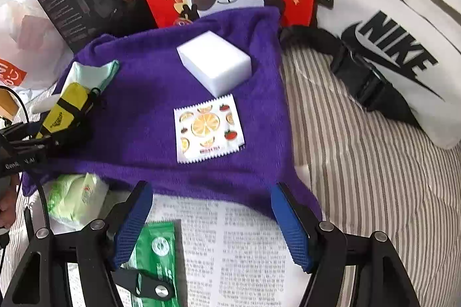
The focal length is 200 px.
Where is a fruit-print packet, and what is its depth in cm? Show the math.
Location: (208, 129)
Opposite edges: (176, 138), (239, 121)
Apparent size = sqrt((239 - 176)**2 + (138 - 121)**2) = 65 px
Physical size ~ 6.5 cm
Distance = focal length * physical size / apparent size = 200 * 6.5 / 65 = 20.0 cm
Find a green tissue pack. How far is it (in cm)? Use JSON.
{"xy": [75, 197], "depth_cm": 14.7}
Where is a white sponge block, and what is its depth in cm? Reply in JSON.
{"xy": [214, 65], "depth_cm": 19.8}
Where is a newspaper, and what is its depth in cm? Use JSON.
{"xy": [240, 253], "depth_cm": 14.0}
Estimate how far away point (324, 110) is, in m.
0.191
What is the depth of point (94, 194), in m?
0.157
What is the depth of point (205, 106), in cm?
21.0
